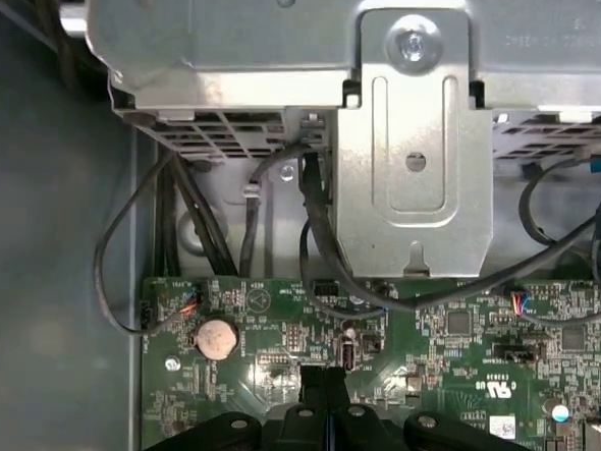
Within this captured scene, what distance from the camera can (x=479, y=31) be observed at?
0.127 meters

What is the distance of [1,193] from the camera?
114 millimetres

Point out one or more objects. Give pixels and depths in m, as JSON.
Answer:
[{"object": "drive bracket", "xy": [415, 153], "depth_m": 0.126}]

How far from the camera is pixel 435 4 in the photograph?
0.414 ft

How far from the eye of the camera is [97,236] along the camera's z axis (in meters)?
0.168

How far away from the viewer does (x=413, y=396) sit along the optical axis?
0.204m

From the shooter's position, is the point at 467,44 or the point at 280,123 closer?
the point at 467,44

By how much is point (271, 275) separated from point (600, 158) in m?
0.170

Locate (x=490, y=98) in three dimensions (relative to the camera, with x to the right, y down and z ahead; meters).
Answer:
(0.060, -0.040, 0.128)

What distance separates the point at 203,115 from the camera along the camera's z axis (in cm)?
14.2

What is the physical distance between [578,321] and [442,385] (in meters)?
0.076

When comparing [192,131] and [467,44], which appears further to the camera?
[192,131]

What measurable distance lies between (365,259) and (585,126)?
0.329ft

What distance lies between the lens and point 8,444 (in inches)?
4.61

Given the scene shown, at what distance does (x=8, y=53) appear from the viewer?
0.116 m

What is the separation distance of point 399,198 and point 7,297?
4.72 inches

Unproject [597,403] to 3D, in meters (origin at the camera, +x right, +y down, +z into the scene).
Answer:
(0.150, 0.090, 0.202)

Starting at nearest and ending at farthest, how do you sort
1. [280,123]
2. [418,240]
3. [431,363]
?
[418,240] → [280,123] → [431,363]
